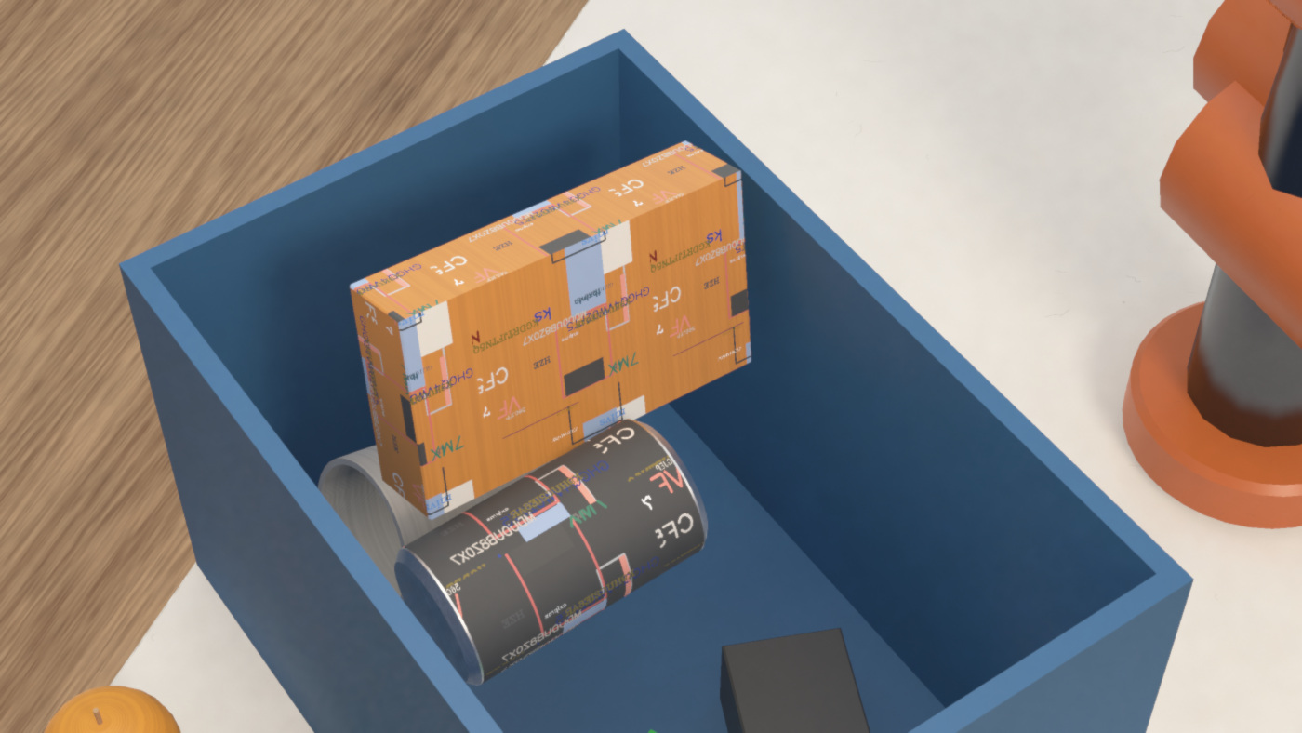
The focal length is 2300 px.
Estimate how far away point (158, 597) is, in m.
1.966
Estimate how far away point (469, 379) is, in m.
0.936
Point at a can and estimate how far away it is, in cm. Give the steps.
Position in the image: (552, 549)
Opposite edges: (513, 482), (594, 614)
Apparent span = sqrt((594 - 513)**2 + (614 - 482)**2) = 155 px
Real span ~ 6.5 cm
Distance = focal length * real span / apparent span = 2300 * 6.5 / 155 = 96.5 cm
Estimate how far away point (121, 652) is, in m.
1.930
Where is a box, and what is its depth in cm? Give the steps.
Position in the image: (553, 326)
Opposite edges: (370, 410), (744, 250)
Apparent span = sqrt((744 - 370)**2 + (410 - 250)**2) = 407 px
Real span ~ 17.9 cm
Distance = focal length * real span / apparent span = 2300 * 17.9 / 407 = 101.2 cm
